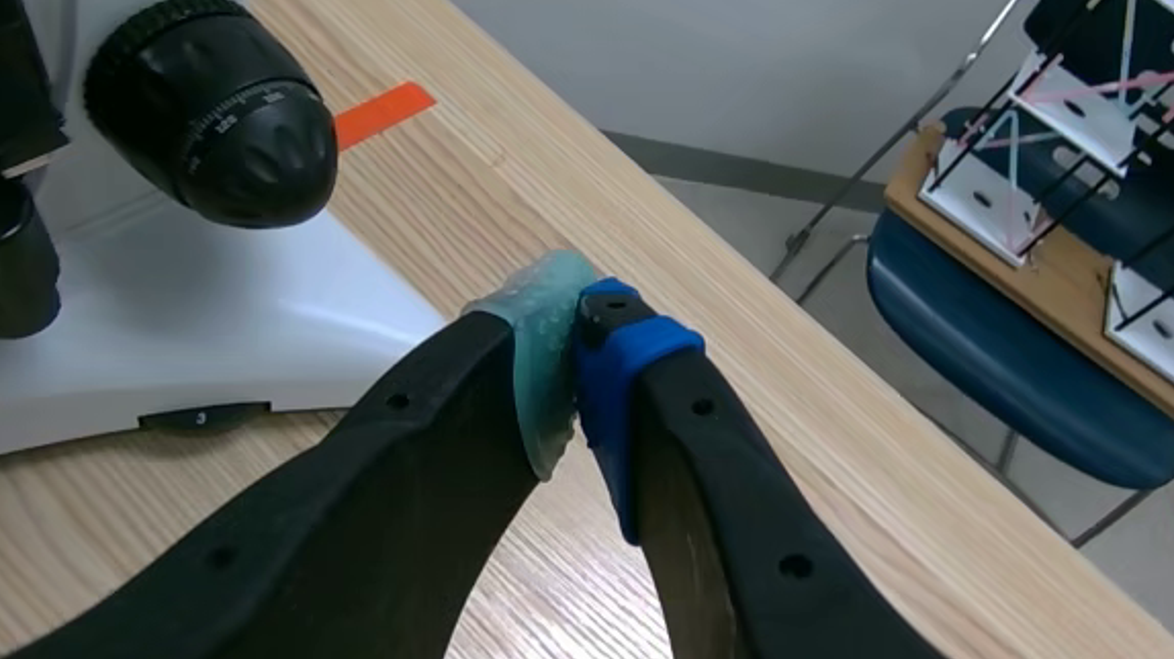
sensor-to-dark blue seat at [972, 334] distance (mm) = 933
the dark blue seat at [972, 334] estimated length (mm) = 424
